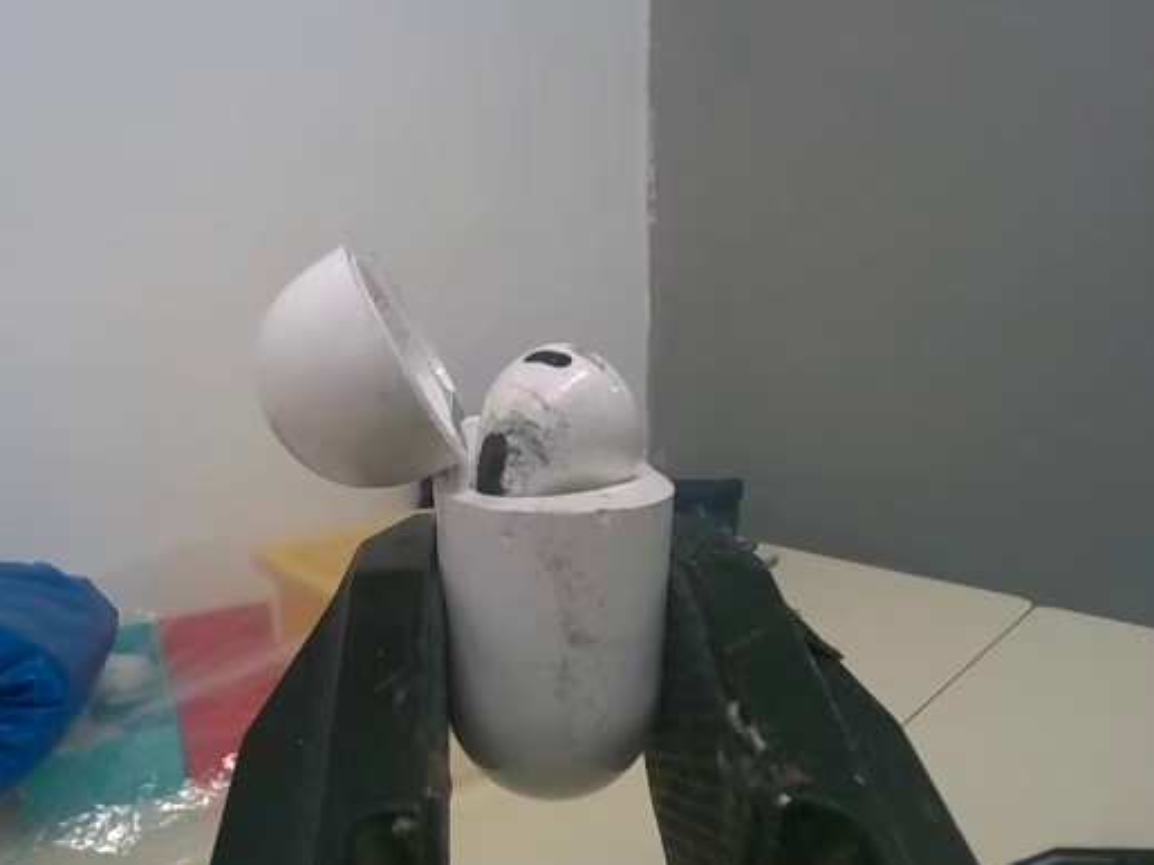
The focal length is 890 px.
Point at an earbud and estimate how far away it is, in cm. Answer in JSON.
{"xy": [561, 424], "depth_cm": 7.4}
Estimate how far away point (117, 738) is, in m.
0.409
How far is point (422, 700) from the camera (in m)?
0.063
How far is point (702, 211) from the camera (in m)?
0.865
